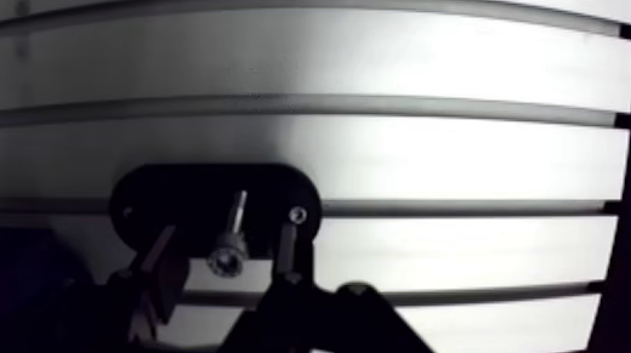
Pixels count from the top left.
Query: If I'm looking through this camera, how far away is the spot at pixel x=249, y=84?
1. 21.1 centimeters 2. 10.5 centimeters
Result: 1
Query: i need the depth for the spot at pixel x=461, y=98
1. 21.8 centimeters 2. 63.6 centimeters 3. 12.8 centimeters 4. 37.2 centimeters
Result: 1
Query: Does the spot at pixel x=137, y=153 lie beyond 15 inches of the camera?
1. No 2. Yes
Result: 1
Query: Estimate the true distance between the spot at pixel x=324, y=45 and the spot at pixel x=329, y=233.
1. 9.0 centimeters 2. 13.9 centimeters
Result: 1
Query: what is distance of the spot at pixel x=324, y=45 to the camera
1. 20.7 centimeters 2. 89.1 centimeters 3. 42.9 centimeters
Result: 1
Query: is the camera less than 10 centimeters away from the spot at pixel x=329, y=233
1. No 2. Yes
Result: 1
